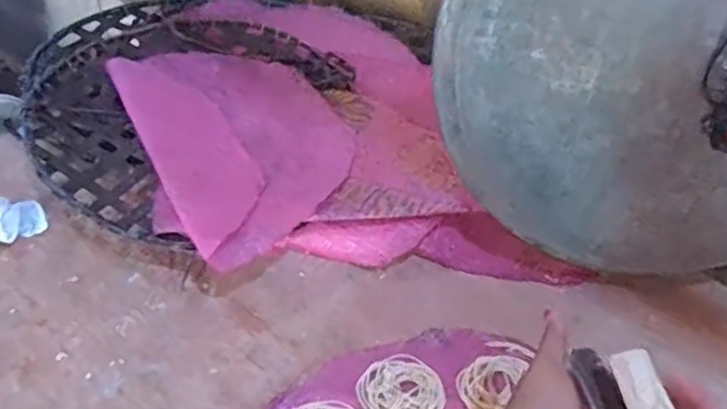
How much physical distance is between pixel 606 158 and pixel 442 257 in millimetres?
201

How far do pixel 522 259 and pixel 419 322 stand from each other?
0.453 feet

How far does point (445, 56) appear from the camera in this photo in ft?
1.923

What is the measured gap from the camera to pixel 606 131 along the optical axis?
1.849 ft

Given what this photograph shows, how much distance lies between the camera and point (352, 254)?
674mm

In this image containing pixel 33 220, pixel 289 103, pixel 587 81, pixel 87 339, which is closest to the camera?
pixel 587 81

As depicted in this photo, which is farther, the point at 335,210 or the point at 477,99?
the point at 335,210

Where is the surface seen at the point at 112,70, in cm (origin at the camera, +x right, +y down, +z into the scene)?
(-30.2, -16.1, 76.0)

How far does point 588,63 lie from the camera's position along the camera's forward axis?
538 mm

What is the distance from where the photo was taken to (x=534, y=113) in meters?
0.563

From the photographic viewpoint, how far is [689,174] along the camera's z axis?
575 mm

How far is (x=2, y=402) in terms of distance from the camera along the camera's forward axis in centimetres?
55.8

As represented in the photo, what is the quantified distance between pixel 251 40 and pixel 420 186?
0.349 metres

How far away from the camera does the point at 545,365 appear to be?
0.446 meters

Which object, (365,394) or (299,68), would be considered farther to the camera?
(299,68)

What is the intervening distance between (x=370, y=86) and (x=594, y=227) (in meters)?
0.348

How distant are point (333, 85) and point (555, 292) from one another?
36.0 cm

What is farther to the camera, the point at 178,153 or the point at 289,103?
the point at 289,103

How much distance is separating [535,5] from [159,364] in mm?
455

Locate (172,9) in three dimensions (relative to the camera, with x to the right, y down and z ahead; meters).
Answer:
(-0.284, -0.289, 0.934)

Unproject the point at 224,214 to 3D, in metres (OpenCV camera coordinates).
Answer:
(-0.137, 0.009, 0.636)

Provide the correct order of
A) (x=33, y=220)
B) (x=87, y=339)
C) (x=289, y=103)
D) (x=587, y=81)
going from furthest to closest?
(x=289, y=103) > (x=33, y=220) > (x=87, y=339) > (x=587, y=81)

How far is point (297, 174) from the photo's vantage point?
0.699m
